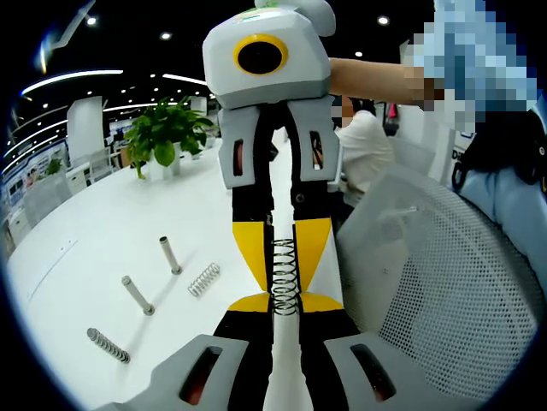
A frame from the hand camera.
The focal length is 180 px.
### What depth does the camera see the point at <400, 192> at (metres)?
Roughly 0.213 metres from the viewpoint.

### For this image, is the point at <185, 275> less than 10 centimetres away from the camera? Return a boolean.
false

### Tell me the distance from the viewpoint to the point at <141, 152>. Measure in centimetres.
It's 48.7 centimetres away.

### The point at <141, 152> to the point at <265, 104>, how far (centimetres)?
Approximately 62.7 centimetres.

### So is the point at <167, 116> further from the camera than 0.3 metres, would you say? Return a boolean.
true

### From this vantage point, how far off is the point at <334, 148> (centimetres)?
Somewhere near 10.7 centimetres.

